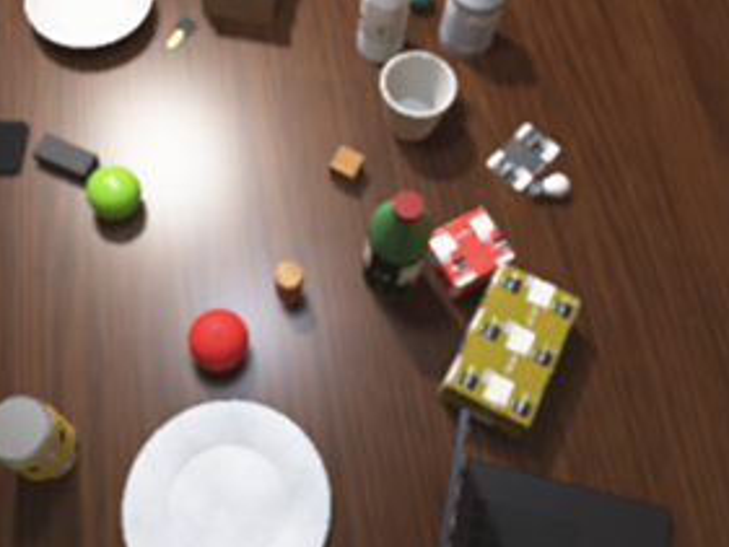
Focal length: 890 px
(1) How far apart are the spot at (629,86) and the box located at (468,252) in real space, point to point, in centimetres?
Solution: 35.7
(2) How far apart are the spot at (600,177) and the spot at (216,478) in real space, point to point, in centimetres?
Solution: 59.1
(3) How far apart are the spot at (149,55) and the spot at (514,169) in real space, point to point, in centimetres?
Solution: 50.1
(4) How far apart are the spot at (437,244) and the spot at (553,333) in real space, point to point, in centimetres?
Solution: 16.2
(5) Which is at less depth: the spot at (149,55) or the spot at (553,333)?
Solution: spot at (553,333)
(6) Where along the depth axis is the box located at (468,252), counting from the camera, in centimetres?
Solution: 103.4
